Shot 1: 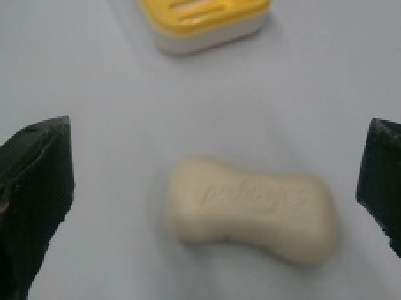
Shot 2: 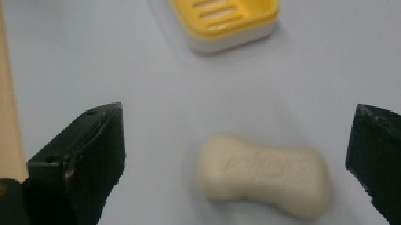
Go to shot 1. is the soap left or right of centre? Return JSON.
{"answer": "right"}
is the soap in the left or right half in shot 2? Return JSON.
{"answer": "right"}
